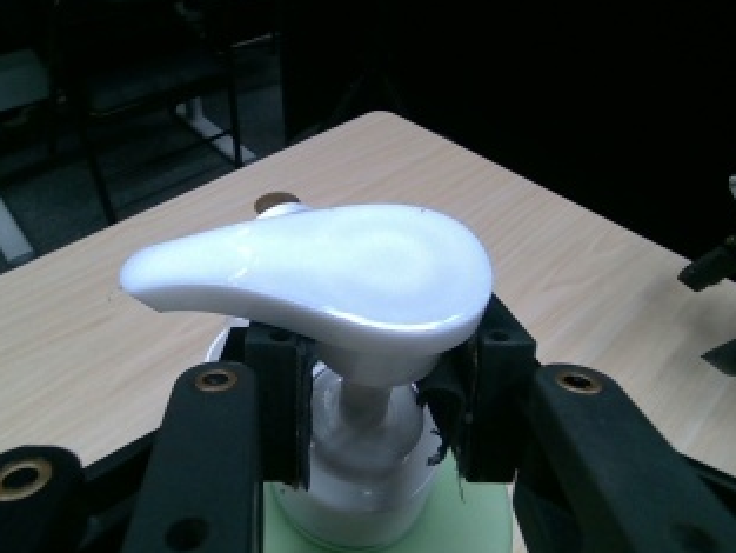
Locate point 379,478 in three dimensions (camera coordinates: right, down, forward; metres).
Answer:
(0.002, 0.046, 0.117)

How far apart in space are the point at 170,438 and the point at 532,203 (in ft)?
1.872

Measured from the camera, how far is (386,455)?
0.380ft

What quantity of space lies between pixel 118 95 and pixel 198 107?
0.773 metres

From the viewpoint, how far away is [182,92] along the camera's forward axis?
1270 mm

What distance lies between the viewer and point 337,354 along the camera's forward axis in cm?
8.8

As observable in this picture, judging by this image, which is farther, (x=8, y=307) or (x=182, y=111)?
(x=182, y=111)

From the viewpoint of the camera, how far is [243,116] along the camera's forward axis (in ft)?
6.593

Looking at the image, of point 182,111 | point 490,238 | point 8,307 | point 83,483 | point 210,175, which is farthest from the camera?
point 182,111

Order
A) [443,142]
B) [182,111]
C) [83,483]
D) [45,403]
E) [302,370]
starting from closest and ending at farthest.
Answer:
[83,483], [302,370], [45,403], [443,142], [182,111]

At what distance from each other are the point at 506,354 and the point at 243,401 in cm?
4.2

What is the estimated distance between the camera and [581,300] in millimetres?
481

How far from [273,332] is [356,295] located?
1.5cm

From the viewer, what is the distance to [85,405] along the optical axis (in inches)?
14.11

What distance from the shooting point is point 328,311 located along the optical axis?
0.079m

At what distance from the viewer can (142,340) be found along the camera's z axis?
1.333 feet

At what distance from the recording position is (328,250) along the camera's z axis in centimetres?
8.9

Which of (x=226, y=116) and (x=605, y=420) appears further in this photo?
(x=226, y=116)

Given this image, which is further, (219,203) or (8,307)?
(219,203)

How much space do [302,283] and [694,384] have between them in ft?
1.444

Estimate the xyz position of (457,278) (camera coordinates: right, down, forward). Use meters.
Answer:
(0.015, 0.000, 0.087)

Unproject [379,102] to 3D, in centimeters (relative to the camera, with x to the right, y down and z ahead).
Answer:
(3.5, -56.4, 166.4)

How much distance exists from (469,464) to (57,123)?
2247 millimetres
